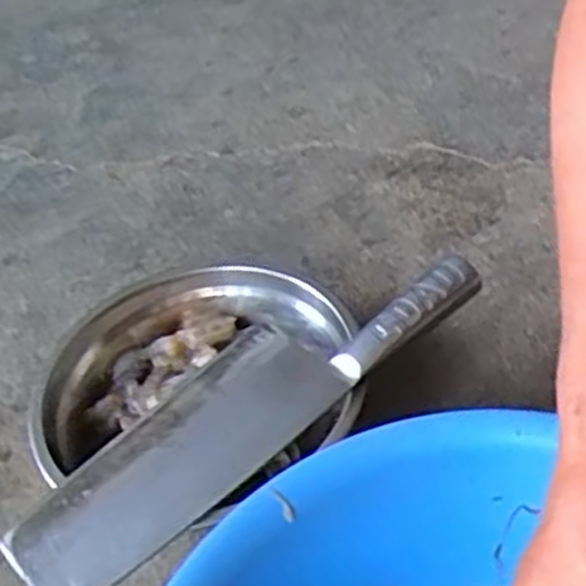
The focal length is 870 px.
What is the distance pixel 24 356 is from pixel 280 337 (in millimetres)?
231

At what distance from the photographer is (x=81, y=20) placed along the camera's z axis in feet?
3.43

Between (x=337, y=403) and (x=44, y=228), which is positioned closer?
(x=337, y=403)

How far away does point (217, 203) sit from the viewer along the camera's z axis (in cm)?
79.0

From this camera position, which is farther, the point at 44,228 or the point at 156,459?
the point at 44,228

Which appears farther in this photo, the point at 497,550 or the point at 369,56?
the point at 369,56

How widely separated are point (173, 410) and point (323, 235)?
0.831ft

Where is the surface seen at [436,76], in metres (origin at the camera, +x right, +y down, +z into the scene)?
(0.148, -0.224, 0.890)

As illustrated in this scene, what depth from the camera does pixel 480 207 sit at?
738 mm

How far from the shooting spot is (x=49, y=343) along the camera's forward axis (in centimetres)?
69.9

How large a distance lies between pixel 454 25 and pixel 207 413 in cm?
59.4

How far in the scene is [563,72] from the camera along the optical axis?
1.231ft

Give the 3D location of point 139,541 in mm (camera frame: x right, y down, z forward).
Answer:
(-83, 135, 483)

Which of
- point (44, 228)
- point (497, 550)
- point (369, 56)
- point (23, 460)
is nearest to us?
point (497, 550)

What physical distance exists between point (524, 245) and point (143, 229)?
1.089ft

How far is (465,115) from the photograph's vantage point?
0.83 metres

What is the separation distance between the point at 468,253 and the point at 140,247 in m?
0.28

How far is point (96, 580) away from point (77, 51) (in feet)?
2.26

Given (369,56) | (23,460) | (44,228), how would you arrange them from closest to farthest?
(23,460) < (44,228) < (369,56)

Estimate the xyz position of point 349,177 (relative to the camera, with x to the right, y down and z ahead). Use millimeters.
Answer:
(52, -106, 793)

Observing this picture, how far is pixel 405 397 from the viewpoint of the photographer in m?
0.60

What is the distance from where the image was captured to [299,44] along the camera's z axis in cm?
97.2

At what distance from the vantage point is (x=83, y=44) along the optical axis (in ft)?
3.31
